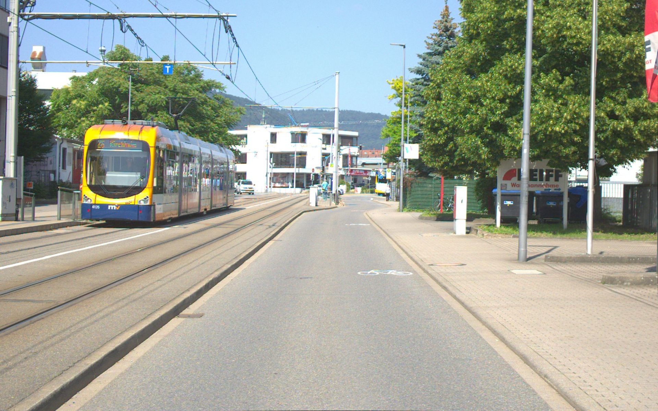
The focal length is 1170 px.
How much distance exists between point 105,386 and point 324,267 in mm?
12964

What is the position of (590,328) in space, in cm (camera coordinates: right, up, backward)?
(274, -131, -1218)

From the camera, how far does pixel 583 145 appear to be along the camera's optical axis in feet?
109

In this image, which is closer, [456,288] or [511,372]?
[511,372]

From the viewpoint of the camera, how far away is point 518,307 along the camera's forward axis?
46.5 ft

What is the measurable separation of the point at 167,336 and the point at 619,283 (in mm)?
8463

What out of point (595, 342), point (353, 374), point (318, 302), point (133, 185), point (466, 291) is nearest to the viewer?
point (353, 374)

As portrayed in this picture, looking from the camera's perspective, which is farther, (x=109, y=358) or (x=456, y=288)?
(x=456, y=288)

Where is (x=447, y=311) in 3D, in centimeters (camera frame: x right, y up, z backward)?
(145, -131, -1416)

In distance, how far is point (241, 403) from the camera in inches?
321

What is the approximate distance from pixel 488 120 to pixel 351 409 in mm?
28332

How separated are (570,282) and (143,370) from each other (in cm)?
990

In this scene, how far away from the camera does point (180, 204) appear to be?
39238mm

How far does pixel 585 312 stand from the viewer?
13627 millimetres

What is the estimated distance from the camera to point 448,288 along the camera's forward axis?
17517 mm

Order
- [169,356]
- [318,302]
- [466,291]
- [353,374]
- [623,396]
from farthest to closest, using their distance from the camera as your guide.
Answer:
1. [466,291]
2. [318,302]
3. [169,356]
4. [353,374]
5. [623,396]

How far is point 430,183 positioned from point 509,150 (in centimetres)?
2889

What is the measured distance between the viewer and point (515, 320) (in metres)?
12.8

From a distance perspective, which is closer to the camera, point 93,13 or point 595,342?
point 595,342

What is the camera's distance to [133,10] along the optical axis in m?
36.9

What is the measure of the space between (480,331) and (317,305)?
3.23 metres

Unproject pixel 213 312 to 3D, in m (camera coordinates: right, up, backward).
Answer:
(-1.37, -1.33, -14.13)

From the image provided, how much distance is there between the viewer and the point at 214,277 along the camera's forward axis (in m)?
17.9
